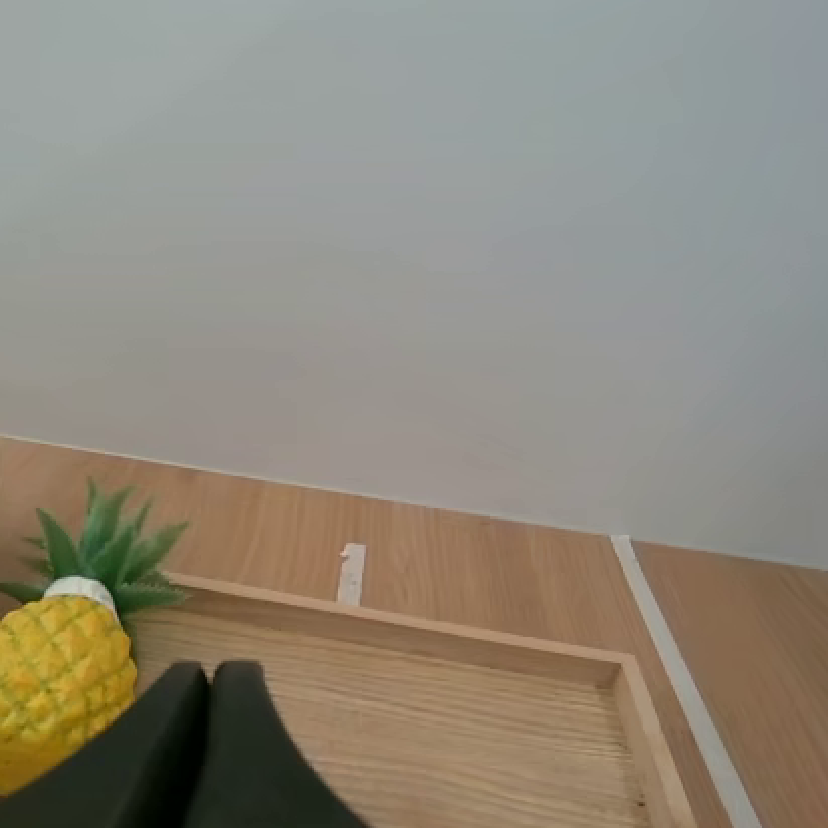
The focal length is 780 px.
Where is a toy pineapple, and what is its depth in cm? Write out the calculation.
Pixel: (45, 682)
Edge pixels: (9, 615), (136, 676)
Apparent span = sqrt((136 - 9)^2 + (676 - 615)^2) = 141 px
True span ≈ 4.7 cm
Depth = focal length * true span / apparent span = 780 * 4.7 / 141 = 26.0 cm
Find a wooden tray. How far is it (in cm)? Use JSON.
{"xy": [509, 758], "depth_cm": 30.7}
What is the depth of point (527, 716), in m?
0.328
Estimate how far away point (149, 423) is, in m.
0.500
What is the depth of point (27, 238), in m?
0.453
